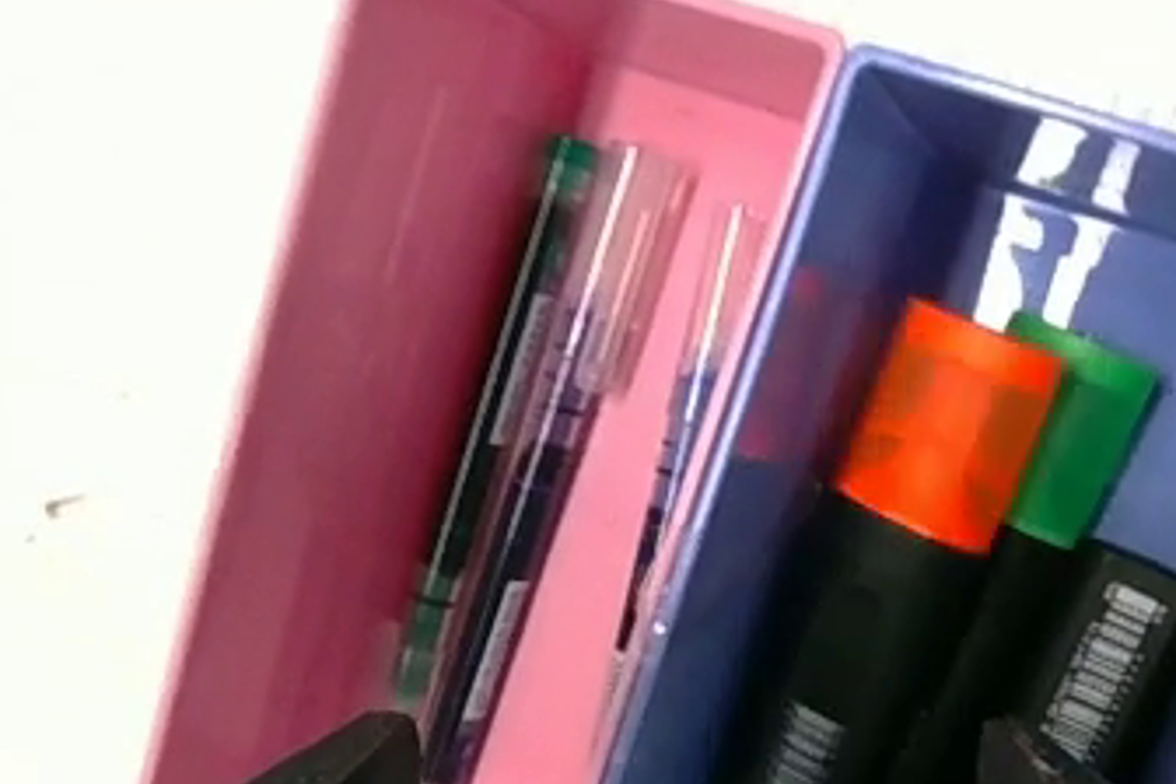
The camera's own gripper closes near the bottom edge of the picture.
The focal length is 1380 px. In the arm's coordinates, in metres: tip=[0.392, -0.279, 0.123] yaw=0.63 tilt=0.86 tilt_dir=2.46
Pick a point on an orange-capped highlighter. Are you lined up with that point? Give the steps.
Orange-capped highlighter: at (880, 579)
Going straight down, the gripper lands at: (855, 666)
Error right in the image ≈ 0.005 m
Error up in the image ≈ 0.015 m
Image right, in the arm's axes = (cos(yaw), sin(yaw)) = (cos(0.63), sin(0.63)) = (0.808, 0.589)
Image up, in the arm's axes = (-sin(yaw), cos(yaw)) = (-0.589, 0.808)
Move = error right × image right + error up × image up = 0.005 × (0.808, 0.589) + 0.015 × (-0.589, 0.808) = (-0.005, 0.015) m
Goal = tip + move = (0.392, -0.279) + (-0.005, 0.015) = (0.387, -0.264) m
Length of the move = √((-0.005)² + 0.015²) = 0.016 m
Lined up (within 0.02 m)? 0.016 < 0.02, so yes
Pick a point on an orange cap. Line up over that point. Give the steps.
Orange cap: at (964, 390)
Going straight down, the gripper lands at: (855, 666)
Error right in the image ≈ 0.019 m
Error up in the image ≈ 0.044 m
Image right, in the arm's axes = (cos(yaw), sin(yaw)) = (cos(0.63), sin(0.63)) = (0.808, 0.589)
Image up, in the arm's axes = (-sin(yaw), cos(yaw)) = (-0.589, 0.808)
Move = error right × image right + error up × image up = 0.019 × (0.808, 0.589) + 0.044 × (-0.589, 0.808) = (-0.011, 0.047) m
Goal = tip + move = (0.392, -0.279) + (-0.011, 0.047) = (0.381, -0.232) m
Length of the move = √((-0.011)² + 0.047²) = 0.048 m
Lined up before moving (within 0.02 m)? 0.048 ≥ 0.02, so no
